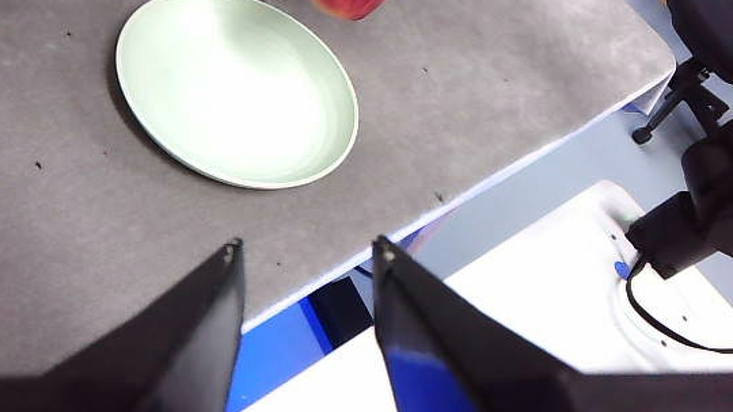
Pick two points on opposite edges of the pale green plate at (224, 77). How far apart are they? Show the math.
True span ~ 19.5 cm
Edge pixels: (123, 32), (351, 146)
Span in pixels = sqrt((351 - 123)**2 + (146 - 32)**2) = 255 px
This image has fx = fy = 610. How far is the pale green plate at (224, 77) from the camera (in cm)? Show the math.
Distance from the camera = focal length * true span / span in pixels = 610 * 19.5 / 255 = 46.6 cm
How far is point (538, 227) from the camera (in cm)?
56.5
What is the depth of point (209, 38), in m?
0.520
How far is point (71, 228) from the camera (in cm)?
38.1
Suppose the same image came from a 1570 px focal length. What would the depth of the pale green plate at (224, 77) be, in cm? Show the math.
Distance from the camera = focal length * true span / span in pixels = 1570 * 19.5 / 255 = 120.1 cm
